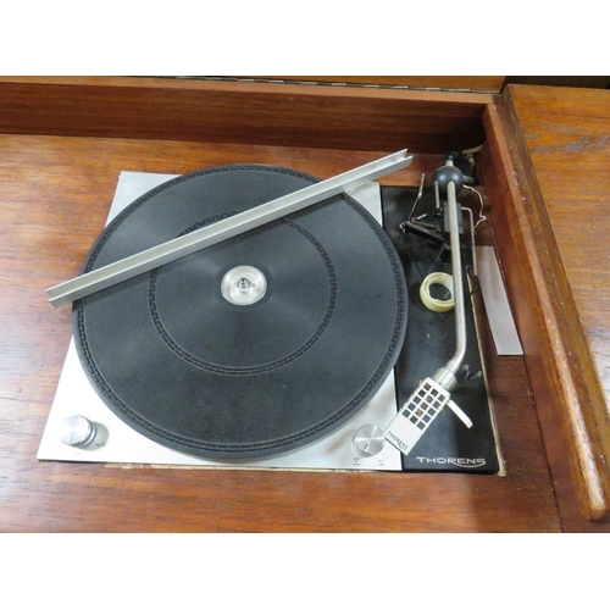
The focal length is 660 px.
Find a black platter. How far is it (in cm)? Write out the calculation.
Location: (239, 345)
Edge pixels: (78, 350), (405, 287)
Span in pixels = √((405 - 78)² + (350 - 287)²) = 333 px
Real span ≈ 29.5 cm
Distance = focal length · real span / span in pixels = 660 · 29.5 / 333 = 58.5 cm
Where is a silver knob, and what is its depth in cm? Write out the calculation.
Location: (77, 431)
Edge pixels: (60, 433), (95, 430)
Span in pixels = √((95 - 60)² + (433 - 430)²) = 35 px
Real span ≈ 3.0 cm
Distance = focal length · real span / span in pixels = 660 · 3.0 / 35 = 56.6 cm
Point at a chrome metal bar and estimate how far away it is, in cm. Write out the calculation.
Location: (222, 229)
Edge pixels: (50, 299), (409, 156)
Span in pixels = √((409 - 50)² + (299 - 156)²) = 386 px
Real span ≈ 36.9 cm
Distance = focal length · real span / span in pixels = 660 · 36.9 / 386 = 63.1 cm
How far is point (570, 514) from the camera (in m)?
0.546
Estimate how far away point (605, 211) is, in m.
0.597
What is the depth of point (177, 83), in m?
0.688
